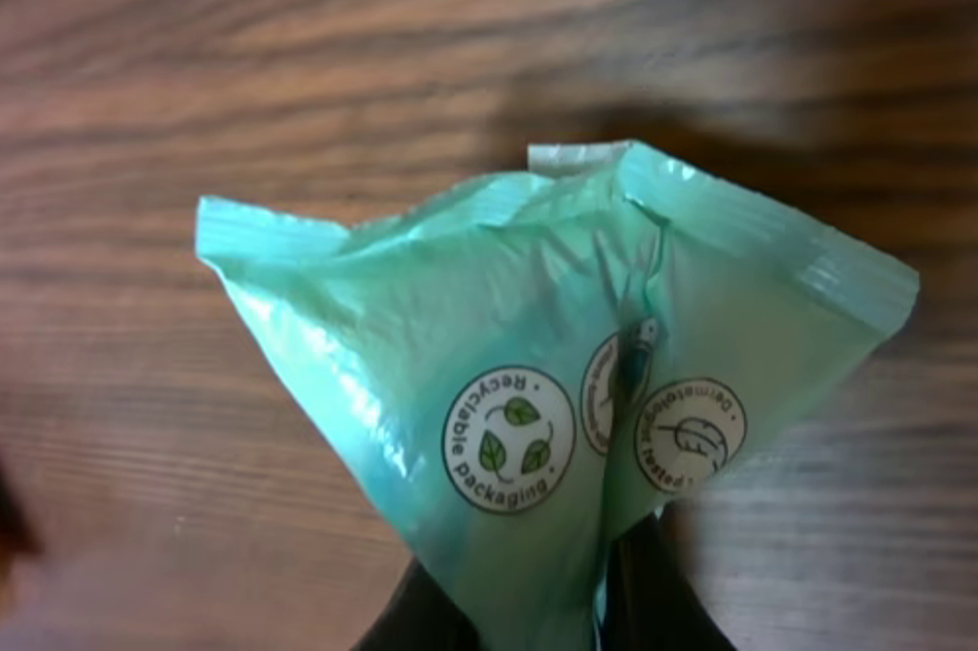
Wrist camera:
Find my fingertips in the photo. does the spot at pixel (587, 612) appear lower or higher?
lower

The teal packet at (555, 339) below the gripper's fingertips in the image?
no

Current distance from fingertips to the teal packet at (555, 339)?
0.038 m

